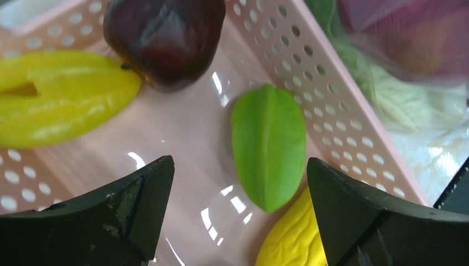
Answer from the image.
1. Is the green pod more than 3 cm wide?
yep
2. As seen in the frame, should the yellow fruit at x=292, y=246 be carried up or down to reach the green pod?
up
